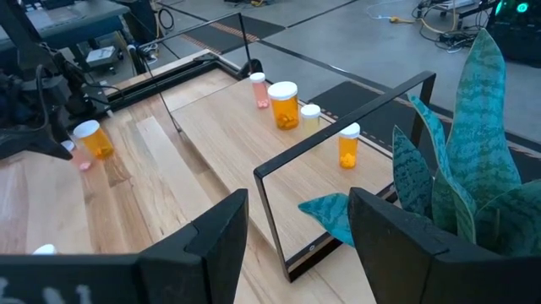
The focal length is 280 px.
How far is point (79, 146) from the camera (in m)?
0.600
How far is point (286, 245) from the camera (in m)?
0.298
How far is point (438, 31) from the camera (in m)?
2.779
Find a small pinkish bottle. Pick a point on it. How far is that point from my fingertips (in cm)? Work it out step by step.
Where the fingertips would meet: pixel (300, 200), depth ≈ 10.9 cm
Small pinkish bottle: pixel (258, 76), depth ≈ 48.1 cm
Forward = object depth − fingertip depth = 48.1 − 10.9 = 37.2 cm
Right of the fingertips ≈ -3.8 cm
Down from the fingertips ≈ -15.3 cm
Distance = √(forward² + right² + down²) = √(37.2² + (-3.8)² + (-15.3)²) = 40.4 cm
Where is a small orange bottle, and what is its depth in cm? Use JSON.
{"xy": [348, 140], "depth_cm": 34.3}
